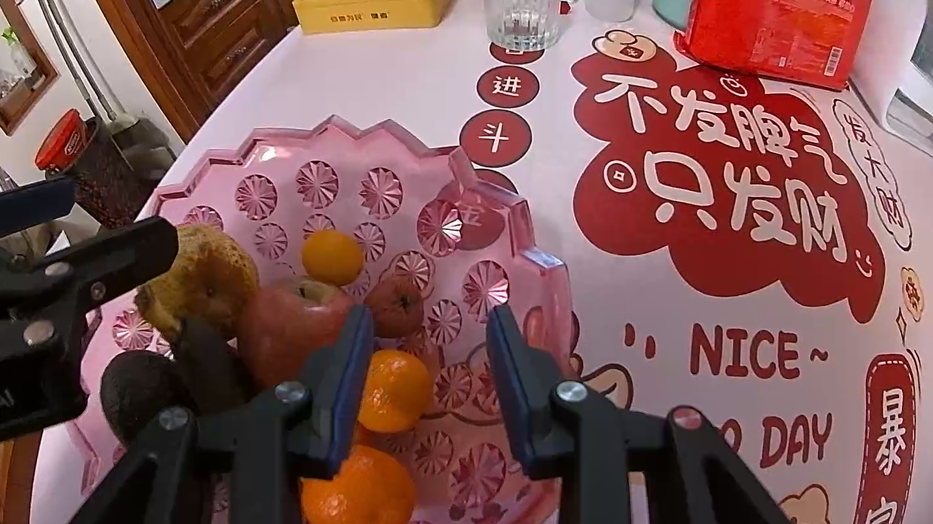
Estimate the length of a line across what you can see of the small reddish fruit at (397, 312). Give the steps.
True span ~ 3.5 cm
Endpoints: (385, 272), (405, 337)
Span in the image = sqrt((405 - 385)**2 + (337 - 272)**2) = 68 px
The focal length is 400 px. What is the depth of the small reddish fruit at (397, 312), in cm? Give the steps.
Depth = focal length * true span / span in the image = 400 * 3.5 / 68 = 20.6 cm
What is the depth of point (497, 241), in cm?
17.9
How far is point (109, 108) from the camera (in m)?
0.97
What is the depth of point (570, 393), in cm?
7.8
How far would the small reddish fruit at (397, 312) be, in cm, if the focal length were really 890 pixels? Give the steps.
Depth = focal length * true span / span in the image = 890 * 3.5 / 68 = 45.8 cm
